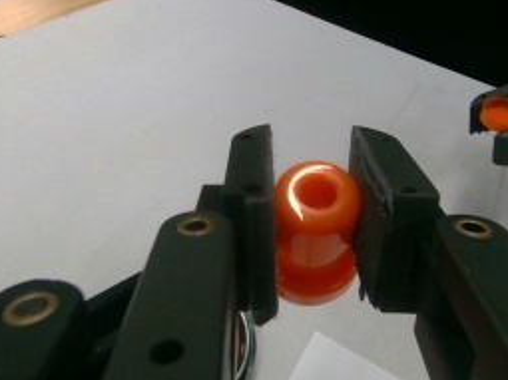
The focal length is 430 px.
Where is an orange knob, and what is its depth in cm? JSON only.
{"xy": [317, 191], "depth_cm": 10.0}
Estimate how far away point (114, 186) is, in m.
0.250
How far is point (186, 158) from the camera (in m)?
0.280
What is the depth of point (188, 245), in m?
0.068
